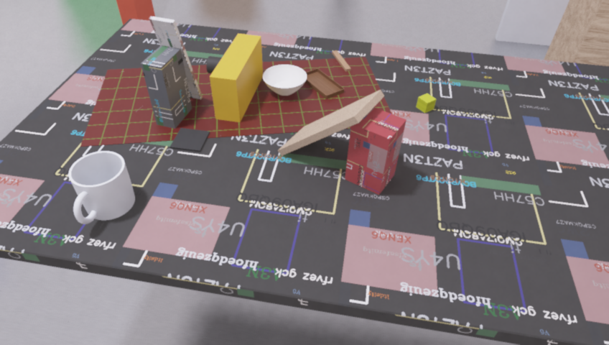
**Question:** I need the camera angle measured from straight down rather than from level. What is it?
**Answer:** 47 deg

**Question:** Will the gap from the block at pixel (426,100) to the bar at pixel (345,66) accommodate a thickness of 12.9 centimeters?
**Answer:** yes

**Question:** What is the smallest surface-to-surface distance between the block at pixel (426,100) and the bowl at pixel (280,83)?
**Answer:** 24.5 centimeters

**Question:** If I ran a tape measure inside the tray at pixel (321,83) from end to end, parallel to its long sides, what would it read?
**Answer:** 10.2 centimeters

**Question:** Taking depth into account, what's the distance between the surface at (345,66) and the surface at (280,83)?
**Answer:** 17.4 centimeters

